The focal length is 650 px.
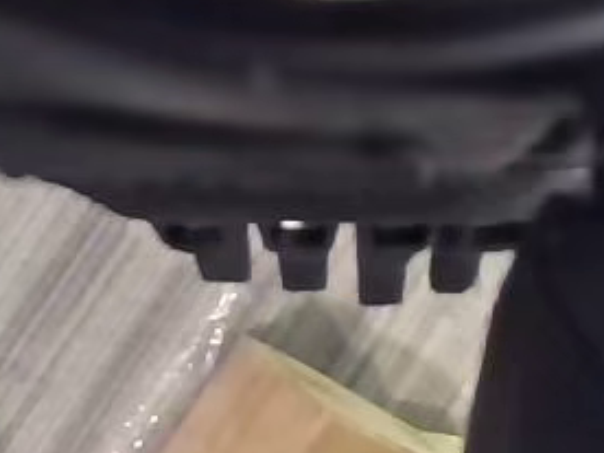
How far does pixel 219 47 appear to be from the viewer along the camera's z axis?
0.171 feet

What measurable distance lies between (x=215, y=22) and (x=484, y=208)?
0.120ft

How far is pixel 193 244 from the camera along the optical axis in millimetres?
105

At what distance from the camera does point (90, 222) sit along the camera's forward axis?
2.034 feet

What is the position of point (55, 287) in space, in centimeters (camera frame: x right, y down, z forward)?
(-22.6, 5.9, 62.0)

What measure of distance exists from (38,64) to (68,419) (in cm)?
67.2

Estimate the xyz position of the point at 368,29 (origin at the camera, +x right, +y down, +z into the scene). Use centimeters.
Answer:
(0.5, -1.4, 5.1)

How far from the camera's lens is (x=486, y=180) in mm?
64

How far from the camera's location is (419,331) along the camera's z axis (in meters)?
0.859

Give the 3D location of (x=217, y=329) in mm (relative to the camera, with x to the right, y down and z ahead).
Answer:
(-91, 113, 705)

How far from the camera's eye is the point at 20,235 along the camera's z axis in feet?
1.960

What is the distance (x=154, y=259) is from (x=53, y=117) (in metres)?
0.613

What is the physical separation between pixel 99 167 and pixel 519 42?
0.039 meters

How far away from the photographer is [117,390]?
67.1 centimetres

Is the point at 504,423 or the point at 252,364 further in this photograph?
the point at 252,364

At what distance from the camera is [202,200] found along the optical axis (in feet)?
0.253

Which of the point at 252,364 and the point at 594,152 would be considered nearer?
the point at 594,152

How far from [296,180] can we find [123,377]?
25.53 inches

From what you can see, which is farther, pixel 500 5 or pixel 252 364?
pixel 252 364

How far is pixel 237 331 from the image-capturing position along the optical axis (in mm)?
717

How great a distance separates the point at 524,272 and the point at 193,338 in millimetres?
666
